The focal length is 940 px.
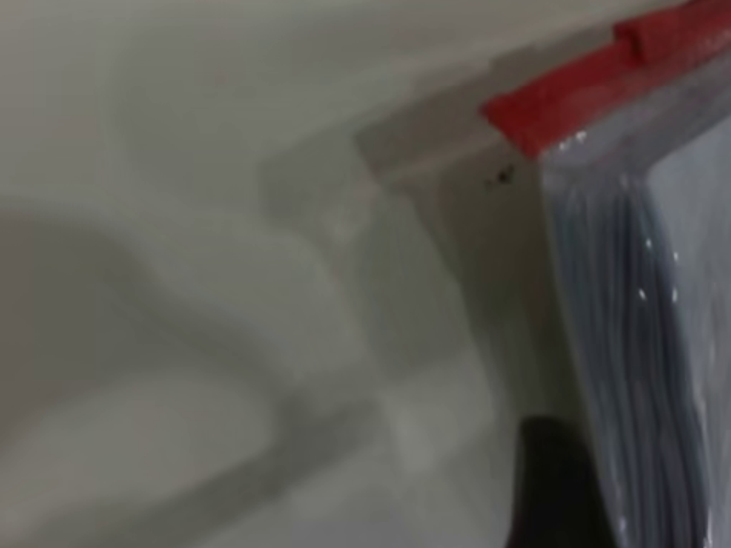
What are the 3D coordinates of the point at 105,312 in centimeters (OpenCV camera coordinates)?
(-3.7, 0.6, 13.7)

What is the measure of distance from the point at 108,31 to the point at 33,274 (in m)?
0.037

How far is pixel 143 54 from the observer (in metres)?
0.142

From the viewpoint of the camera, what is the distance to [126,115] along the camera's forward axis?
140mm

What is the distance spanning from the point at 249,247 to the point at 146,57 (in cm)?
3.3

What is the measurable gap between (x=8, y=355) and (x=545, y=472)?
0.239 feet

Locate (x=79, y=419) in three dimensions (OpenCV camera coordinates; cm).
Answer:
(-4.0, 2.0, 13.4)

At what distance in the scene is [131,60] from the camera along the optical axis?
141mm

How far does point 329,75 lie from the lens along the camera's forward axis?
160mm

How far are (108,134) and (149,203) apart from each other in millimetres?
11

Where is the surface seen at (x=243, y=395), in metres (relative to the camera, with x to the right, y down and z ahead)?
(-0.019, 0.019, 0.147)

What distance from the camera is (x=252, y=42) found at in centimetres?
15.3

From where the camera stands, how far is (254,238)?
0.151 m

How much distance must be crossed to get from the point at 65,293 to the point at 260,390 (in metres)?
0.033

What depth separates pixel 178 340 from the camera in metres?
0.143

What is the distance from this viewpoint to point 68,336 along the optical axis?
0.134 metres

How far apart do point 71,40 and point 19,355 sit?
45 millimetres

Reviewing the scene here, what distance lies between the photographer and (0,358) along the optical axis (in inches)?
5.08
